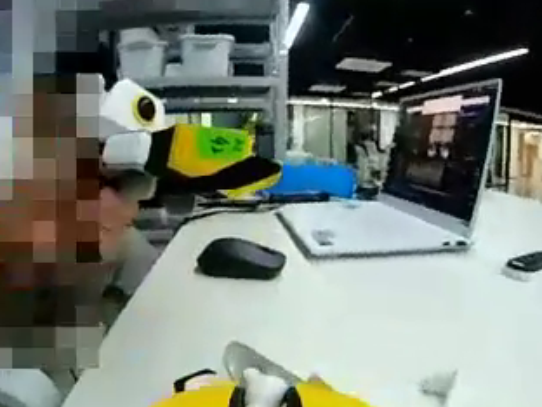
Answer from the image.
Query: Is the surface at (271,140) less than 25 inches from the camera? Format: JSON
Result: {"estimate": false}
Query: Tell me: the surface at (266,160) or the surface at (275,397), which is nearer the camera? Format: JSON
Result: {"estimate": "surface at (275,397)"}
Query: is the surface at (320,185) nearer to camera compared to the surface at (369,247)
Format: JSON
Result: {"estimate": false}
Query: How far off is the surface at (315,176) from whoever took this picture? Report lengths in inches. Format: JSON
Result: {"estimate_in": 40.4}
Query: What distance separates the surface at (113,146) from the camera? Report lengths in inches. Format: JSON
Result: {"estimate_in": 8.4}
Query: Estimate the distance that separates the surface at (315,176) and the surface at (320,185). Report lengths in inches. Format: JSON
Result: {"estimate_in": 1.1}
